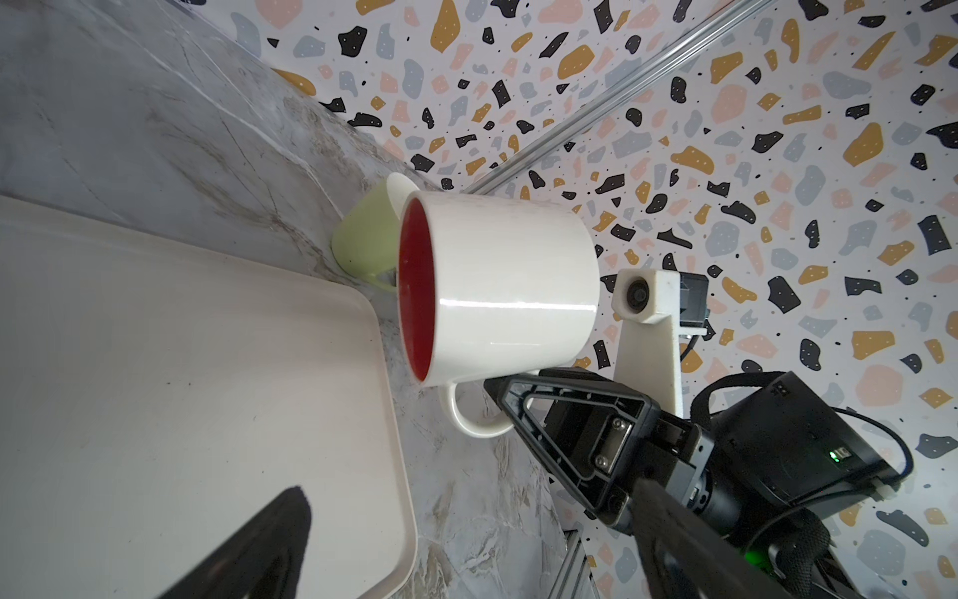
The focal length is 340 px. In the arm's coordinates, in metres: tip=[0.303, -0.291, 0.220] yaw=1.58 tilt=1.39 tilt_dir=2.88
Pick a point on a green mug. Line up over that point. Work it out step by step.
Green mug: at (362, 238)
Spot straight below the gripper: (157, 580)
Offset right in the picture: about 0.013 m
Offset up in the picture: about 0.268 m
Picture right, in the arm's axes = (cos(yaw), sin(yaw)) = (cos(1.58), sin(1.58)) = (-0.009, 1.000)
Picture up, in the arm's axes = (-sin(yaw), cos(yaw)) = (-1.000, -0.009)
Move = offset right * picture right + offset up * picture up = 0.013 * (-0.009, 1.000) + 0.268 * (-1.000, -0.009) = (-0.268, 0.011) m
Goal = tip + move = (0.303, -0.291) + (-0.268, 0.011) = (0.035, -0.280) m
Length of the move = sqrt((-0.268)^2 + 0.011^2) = 0.268 m
Lined up to begin with (within 0.02 m)? 0.268 >= 0.02, so no
